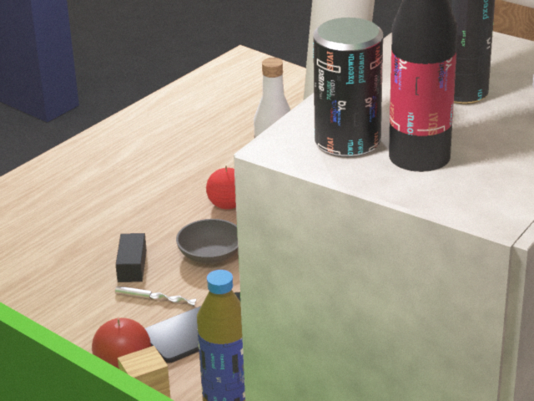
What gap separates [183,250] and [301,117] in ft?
1.815

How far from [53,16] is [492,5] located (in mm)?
2441

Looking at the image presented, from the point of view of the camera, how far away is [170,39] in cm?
416.5

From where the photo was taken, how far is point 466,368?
1.272m

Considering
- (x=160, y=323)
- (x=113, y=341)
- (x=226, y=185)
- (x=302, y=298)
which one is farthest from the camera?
(x=226, y=185)

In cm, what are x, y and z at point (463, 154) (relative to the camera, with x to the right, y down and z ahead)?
(19.1, -4.5, 130.7)

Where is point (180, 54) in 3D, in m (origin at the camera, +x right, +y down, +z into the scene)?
(-0.262, -0.442, 4.076)

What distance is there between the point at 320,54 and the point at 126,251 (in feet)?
2.302

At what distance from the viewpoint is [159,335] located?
176.0 cm

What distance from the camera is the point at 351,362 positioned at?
1.359 meters

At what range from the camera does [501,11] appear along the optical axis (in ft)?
10.033

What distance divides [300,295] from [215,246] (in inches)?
23.31

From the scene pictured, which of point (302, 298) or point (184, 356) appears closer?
point (302, 298)

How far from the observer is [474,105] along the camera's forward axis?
4.553 ft

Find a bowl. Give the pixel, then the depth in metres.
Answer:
(208, 241), 1.946 metres

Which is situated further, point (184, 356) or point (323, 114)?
point (184, 356)

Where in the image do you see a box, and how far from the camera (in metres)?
[131,257], 1.869 metres

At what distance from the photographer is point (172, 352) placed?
5.672 feet

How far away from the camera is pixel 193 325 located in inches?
69.91
